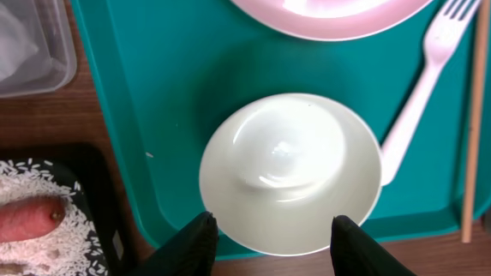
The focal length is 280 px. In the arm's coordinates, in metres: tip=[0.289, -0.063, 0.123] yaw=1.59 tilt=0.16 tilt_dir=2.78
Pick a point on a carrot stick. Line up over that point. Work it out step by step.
Carrot stick: pixel (31, 217)
Where the gripper would land: (264, 127)
Error right in the picture ~ -0.168 m
Error up in the picture ~ -0.062 m
Picture right, in the arm's axes = (cos(yaw), sin(yaw)) = (cos(1.59), sin(1.59)) = (-0.019, 1.000)
Picture up, in the arm's axes = (-sin(yaw), cos(yaw)) = (-1.000, -0.019)
Move = error right * picture right + error up * picture up = -0.168 * (-0.019, 1.000) + (-0.062) * (-1.000, -0.019) = (0.065, -0.167) m
Target = tip + move = (0.289, -0.063) + (0.065, -0.167) = (0.354, -0.230) m
Distance to move = sqrt(0.065**2 + (-0.167)**2) = 0.179 m
Lined up to begin with (within 0.02 m)? 0.179 >= 0.02, so no
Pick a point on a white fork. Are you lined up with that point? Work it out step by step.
White fork: pixel (428, 75)
Where the gripper would land: (264, 127)
Error right in the picture ~ 0.119 m
Error up in the picture ~ 0.038 m
Picture right, in the arm's axes = (cos(yaw), sin(yaw)) = (cos(1.59), sin(1.59)) = (-0.019, 1.000)
Picture up, in the arm's axes = (-sin(yaw), cos(yaw)) = (-1.000, -0.019)
Move = error right * picture right + error up * picture up = 0.119 * (-0.019, 1.000) + 0.038 * (-1.000, -0.019) = (-0.040, 0.118) m
Target = tip + move = (0.289, -0.063) + (-0.040, 0.118) = (0.249, 0.055) m
Distance to move = sqrt((-0.040)**2 + 0.118**2) = 0.125 m
Lined up (within 0.02 m)? 0.125 >= 0.02, so no
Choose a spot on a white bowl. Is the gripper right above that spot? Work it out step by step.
White bowl: pixel (291, 171)
Where the gripper would land: (264, 127)
Error right in the picture ~ 0.021 m
Error up in the picture ~ -0.037 m
Picture right, in the arm's axes = (cos(yaw), sin(yaw)) = (cos(1.59), sin(1.59)) = (-0.019, 1.000)
Picture up, in the arm's axes = (-sin(yaw), cos(yaw)) = (-1.000, -0.019)
Move = error right * picture right + error up * picture up = 0.021 * (-0.019, 1.000) + (-0.037) * (-1.000, -0.019) = (0.037, 0.022) m
Target = tip + move = (0.289, -0.063) + (0.037, 0.022) = (0.326, -0.041) m
Distance to move = sqrt(0.037**2 + 0.022**2) = 0.043 m
Lined up (within 0.02 m)? 0.043 >= 0.02, so no
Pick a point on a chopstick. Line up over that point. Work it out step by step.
Chopstick: pixel (477, 101)
Where the gripper would land: (264, 127)
Error right in the picture ~ 0.158 m
Error up in the picture ~ 0.019 m
Picture right, in the arm's axes = (cos(yaw), sin(yaw)) = (cos(1.59), sin(1.59)) = (-0.019, 1.000)
Picture up, in the arm's axes = (-sin(yaw), cos(yaw)) = (-1.000, -0.019)
Move = error right * picture right + error up * picture up = 0.158 * (-0.019, 1.000) + 0.019 * (-1.000, -0.019) = (-0.022, 0.158) m
Target = tip + move = (0.289, -0.063) + (-0.022, 0.158) = (0.267, 0.095) m
Distance to move = sqrt((-0.022)**2 + 0.158**2) = 0.160 m
Lined up to begin with (within 0.02 m)? 0.160 >= 0.02, so no
